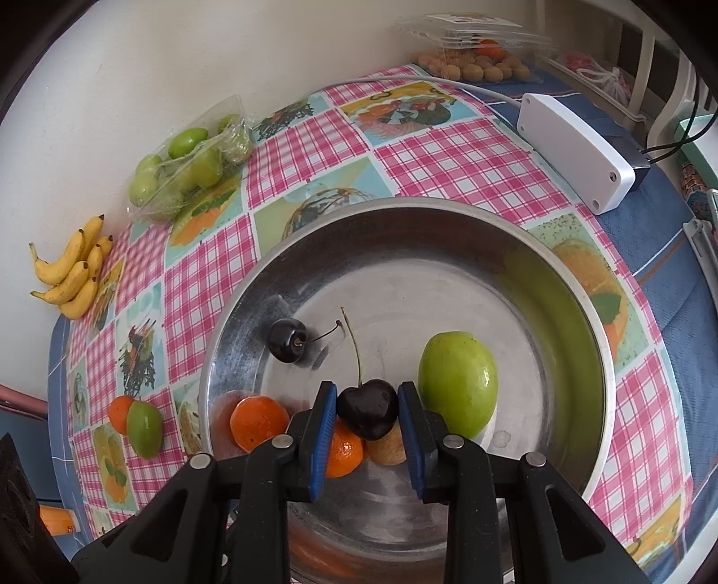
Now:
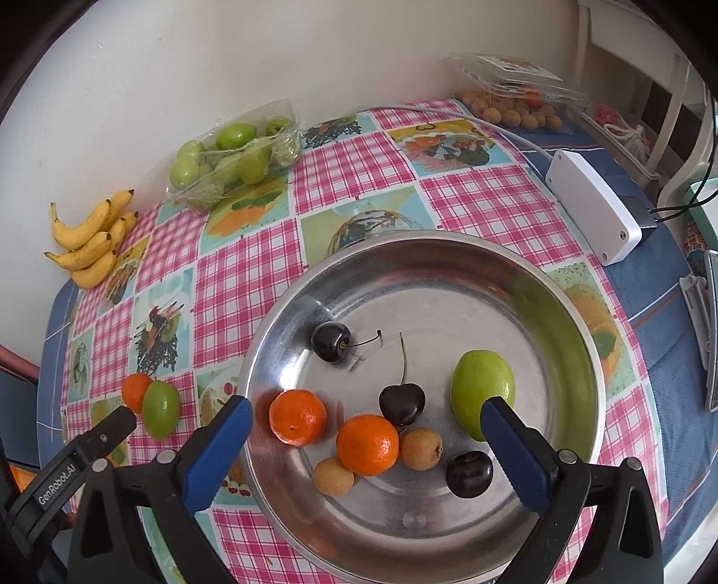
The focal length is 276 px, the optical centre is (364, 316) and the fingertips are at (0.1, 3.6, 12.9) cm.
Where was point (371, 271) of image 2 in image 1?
[322, 256]
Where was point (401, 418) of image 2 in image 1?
[366, 420]
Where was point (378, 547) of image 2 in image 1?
[362, 559]
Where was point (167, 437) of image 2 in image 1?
[155, 455]
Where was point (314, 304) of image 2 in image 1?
[266, 302]
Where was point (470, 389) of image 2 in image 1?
[439, 382]
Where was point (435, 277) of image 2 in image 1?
[395, 252]
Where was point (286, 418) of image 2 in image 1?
[245, 429]
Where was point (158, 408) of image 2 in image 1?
[141, 429]
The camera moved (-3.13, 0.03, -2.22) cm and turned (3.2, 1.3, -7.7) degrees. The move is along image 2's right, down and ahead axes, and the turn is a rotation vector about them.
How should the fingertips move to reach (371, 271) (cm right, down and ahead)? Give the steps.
In image 1: (322, 256)
Lens distortion: small
With the camera's turn undone = (322, 256) rotated by (-3.2, -1.3, 7.7) degrees = (323, 266)
Shift in x = 323 - 371 = -48 px
Pixels from centre = 323 - 364 = -41 px
Depth = (focal length * move right - pixels from centre * move ahead) / shift = (276 * (-3.13) - (-41) * (-2.22)) / (-48) = (-863.88 - 91.02) / (-48) = -954.9 / (-48) = 19.9 cm
Right of the camera = (x - centre x) * depth / focal length = (371 - 364) * 19.9 / 276 = 0.5 cm
Down from the camera = (y - centre y) * depth / focal length = (271 - 316) * 19.9 / 276 = -3.2 cm
Offset = (right, down, depth) - fingertips = (0.5, -3.2, 19.9) - (0.1, 3.6, 12.9) = (0.4, -6.8, 7.0) cm
Between the fingers? no
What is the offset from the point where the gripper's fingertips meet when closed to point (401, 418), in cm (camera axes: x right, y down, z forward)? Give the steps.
In image 1: (366, 420)
Lens distortion: small
With the camera's turn undone = (366, 420) rotated by (-3.2, -1.3, 7.7) degrees = (344, 437)
Shift in x = 344 - 401 = -57 px
Pixels from centre = 344 - 364 = -20 px
Depth = (focal length * move right - pixels from centre * move ahead) / shift = (276 * (-3.13) - (-20) * (-2.22)) / (-57) = (-863.88 - 44.4) / (-57) = -908.28 / (-57) = 15.9 cm
Right of the camera ≈ 2.3 cm
Down from the camera ≈ 6.2 cm
Offset = (right, down, depth) - fingertips = (2.3, 6.2, 15.9) - (0.1, 3.6, 12.9) = (2.2, 2.6, 3.0) cm
Between the fingers? no
